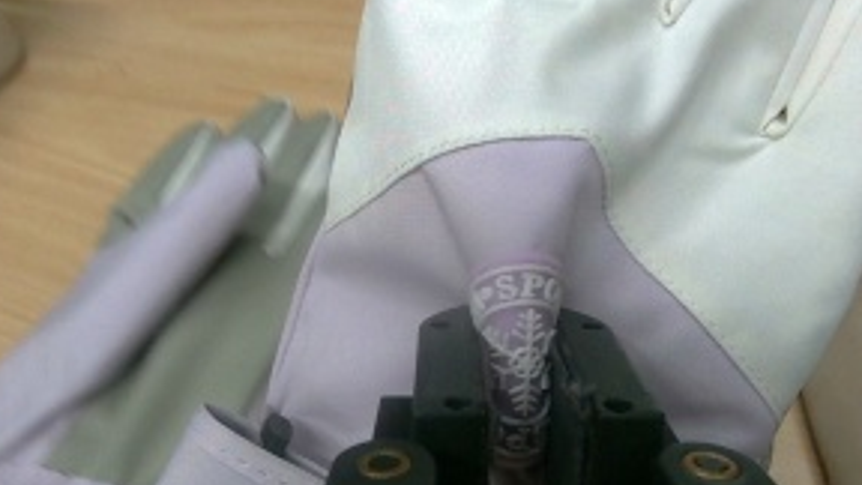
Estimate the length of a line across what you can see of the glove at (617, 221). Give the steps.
Actual size ≈ 9.5 cm
Endpoints: (354, 90), (831, 328)
Size in pixels = √((831 - 354)² + (328 - 90)²) = 533 px
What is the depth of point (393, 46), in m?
0.099
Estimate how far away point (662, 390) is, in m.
0.114
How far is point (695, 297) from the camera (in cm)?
10.9
